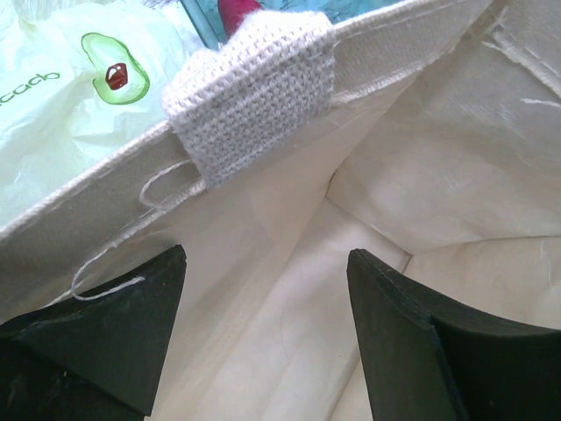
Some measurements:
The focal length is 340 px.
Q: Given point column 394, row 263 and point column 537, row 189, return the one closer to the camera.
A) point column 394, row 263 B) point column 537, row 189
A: B) point column 537, row 189
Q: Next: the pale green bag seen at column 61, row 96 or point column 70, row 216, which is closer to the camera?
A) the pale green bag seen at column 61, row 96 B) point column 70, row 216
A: B) point column 70, row 216
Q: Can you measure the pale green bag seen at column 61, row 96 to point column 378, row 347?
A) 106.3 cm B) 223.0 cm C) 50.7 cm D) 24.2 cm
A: D) 24.2 cm
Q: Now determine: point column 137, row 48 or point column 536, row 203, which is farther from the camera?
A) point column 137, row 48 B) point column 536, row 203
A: A) point column 137, row 48
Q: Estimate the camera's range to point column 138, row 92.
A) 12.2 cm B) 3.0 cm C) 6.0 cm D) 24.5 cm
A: D) 24.5 cm
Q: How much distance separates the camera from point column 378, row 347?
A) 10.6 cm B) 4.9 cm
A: A) 10.6 cm
